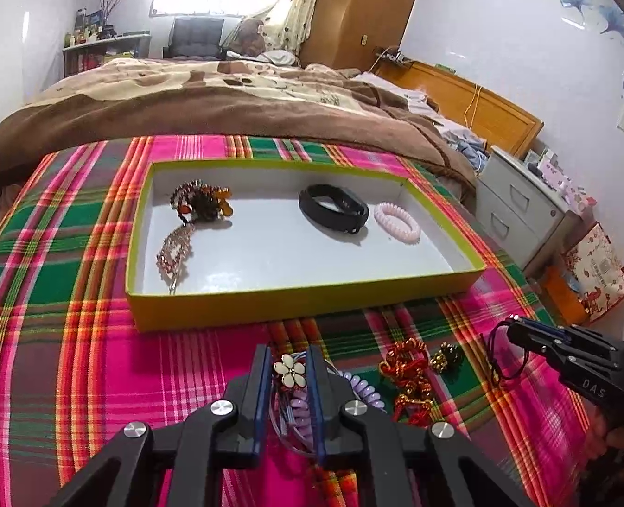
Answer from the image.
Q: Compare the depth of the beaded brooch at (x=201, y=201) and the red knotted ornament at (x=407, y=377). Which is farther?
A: The beaded brooch.
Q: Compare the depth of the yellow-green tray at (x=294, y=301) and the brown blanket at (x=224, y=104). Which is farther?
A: The brown blanket.
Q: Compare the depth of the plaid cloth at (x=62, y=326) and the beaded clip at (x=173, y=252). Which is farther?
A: The beaded clip.
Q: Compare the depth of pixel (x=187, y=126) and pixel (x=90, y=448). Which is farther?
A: Pixel (x=187, y=126).
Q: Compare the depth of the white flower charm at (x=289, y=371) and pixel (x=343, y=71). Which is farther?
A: Pixel (x=343, y=71).
